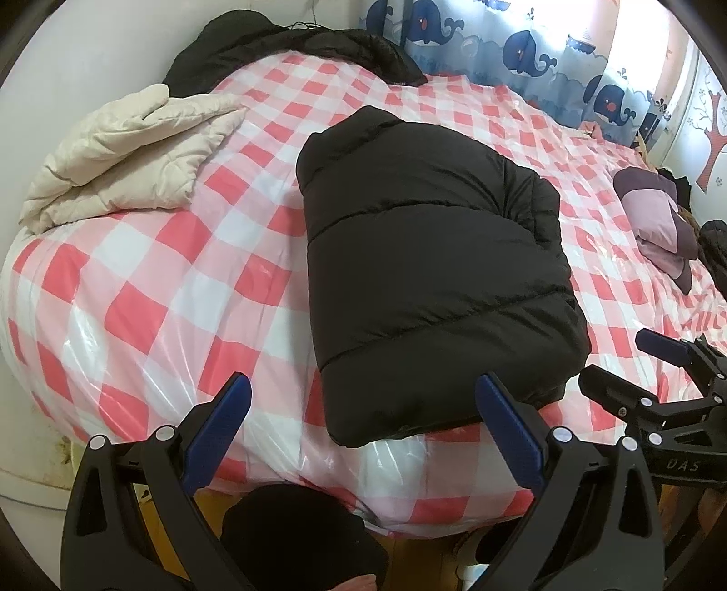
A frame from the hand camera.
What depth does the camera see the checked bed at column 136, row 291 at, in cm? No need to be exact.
20 centimeters
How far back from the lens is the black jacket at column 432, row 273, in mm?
175 millimeters
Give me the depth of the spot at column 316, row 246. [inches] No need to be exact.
9 inches
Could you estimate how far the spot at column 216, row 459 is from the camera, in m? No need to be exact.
0.07 meters
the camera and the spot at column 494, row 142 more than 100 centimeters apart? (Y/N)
N
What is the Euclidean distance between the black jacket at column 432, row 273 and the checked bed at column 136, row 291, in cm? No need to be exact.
26 centimeters
